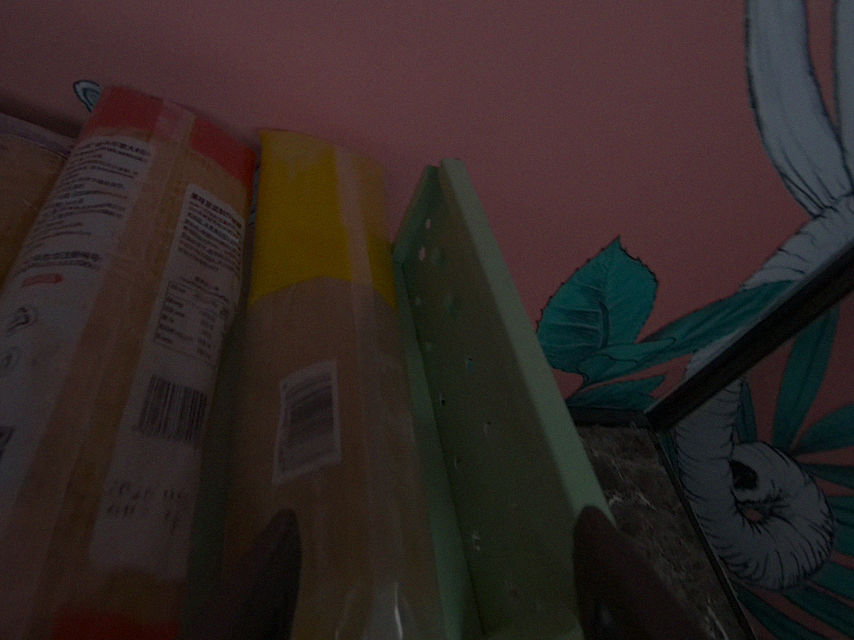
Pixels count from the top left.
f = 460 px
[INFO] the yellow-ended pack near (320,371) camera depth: 17.4 centimetres
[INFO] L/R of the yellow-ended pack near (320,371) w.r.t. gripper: left
